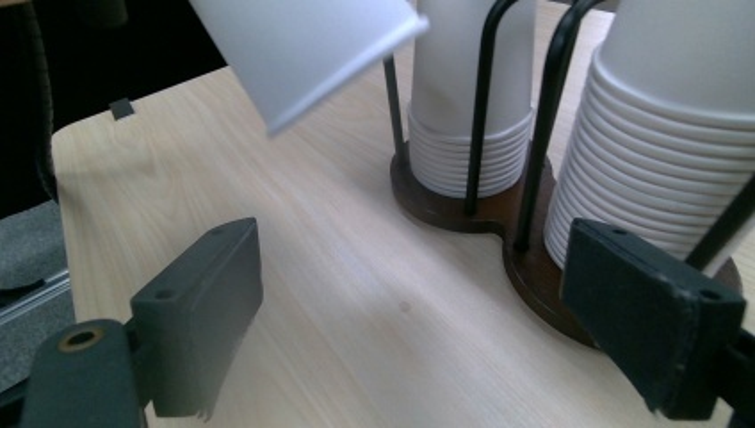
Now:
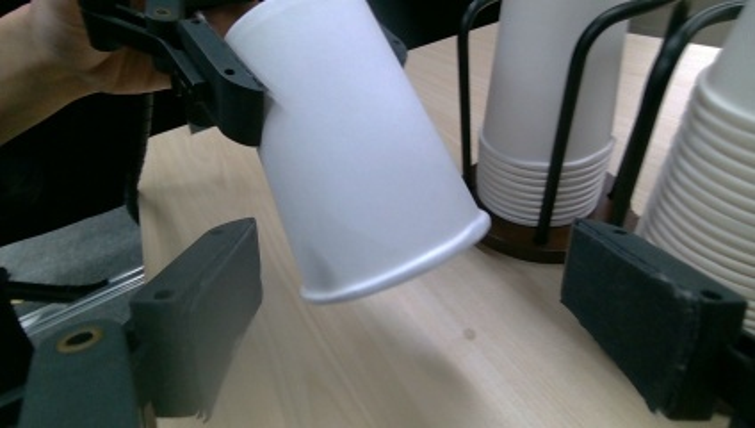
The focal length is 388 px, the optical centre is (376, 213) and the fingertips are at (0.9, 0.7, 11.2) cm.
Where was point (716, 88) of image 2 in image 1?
[608, 64]
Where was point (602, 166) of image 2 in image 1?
[523, 137]
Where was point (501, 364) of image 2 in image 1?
[434, 333]
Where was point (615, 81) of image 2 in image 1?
[529, 49]
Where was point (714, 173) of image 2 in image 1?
[608, 144]
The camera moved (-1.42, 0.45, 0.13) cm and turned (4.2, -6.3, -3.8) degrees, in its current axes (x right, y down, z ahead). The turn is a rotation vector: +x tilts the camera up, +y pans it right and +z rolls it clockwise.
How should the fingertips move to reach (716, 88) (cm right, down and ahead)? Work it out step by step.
Same point in image 1: (608, 64)
Lens distortion: small
Without the rotation = (608, 64) rotated by (-4.2, 6.3, 3.8) degrees = (673, 104)
Disparity in x = 673 - 716 = -43 px
Pixels from centre = 673 - 376 = 297 px
Depth = (focal length · move right - pixels from centre · move ahead) / disparity = (388 · (-1.42) - 297 · 0.13) / (-43) = (-550.96 - 38.61) / (-43) = -589.57 / (-43) = 13.7 cm
Right of the camera = (x - centre x) · depth / focal length = (716 - 376) · 13.7 / 388 = 12.0 cm
Down from the camera = (y - centre y) · depth / focal length = (88 - 213) · 13.7 / 388 = -4.4 cm
Offset = (right, down, depth) - fingertips = (12.0, -4.4, 13.7) - (0.9, 0.7, 11.2) = (11.1, -5.1, 2.5) cm
Between the fingers? no
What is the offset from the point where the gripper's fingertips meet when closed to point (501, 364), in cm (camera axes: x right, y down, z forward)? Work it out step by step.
Same point in image 1: (434, 333)
Lens distortion: small
Without the rotation = (434, 333) rotated by (-4.2, 6.3, 3.8) degrees = (471, 373)
Disparity in x = 471 - 501 = -30 px
Pixels from centre = 471 - 376 = 95 px
Depth = (focal length · move right - pixels from centre · move ahead) / disparity = (388 · (-1.42) - 95 · 0.13) / (-30) = (-550.96 - 12.35) / (-30) = -563.31 / (-30) = 18.8 cm
Right of the camera = (x - centre x) · depth / focal length = (501 - 376) · 18.8 / 388 = 6.1 cm
Down from the camera = (y - centre y) · depth / focal length = (364 - 213) · 18.8 / 388 = 7.3 cm
Offset = (right, down, depth) - fingertips = (6.1, 7.3, 18.8) - (0.9, 0.7, 11.2) = (5.2, 6.6, 7.6) cm
Between the fingers? no
